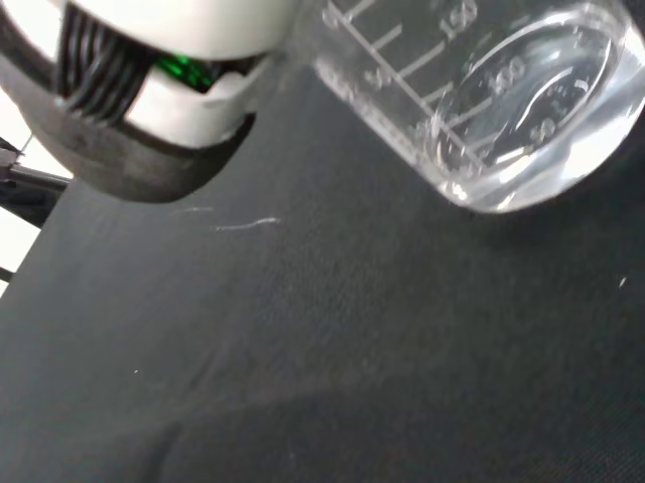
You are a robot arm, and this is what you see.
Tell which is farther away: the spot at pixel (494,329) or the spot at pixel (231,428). spot at pixel (231,428)
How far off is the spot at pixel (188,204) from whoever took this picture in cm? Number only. 37.2
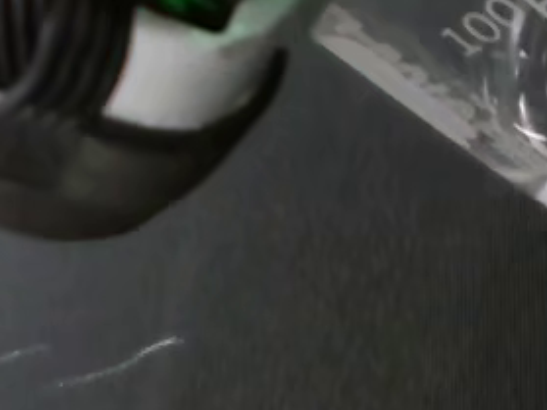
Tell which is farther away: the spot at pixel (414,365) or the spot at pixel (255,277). spot at pixel (255,277)
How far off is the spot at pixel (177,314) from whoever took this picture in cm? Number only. 24.7
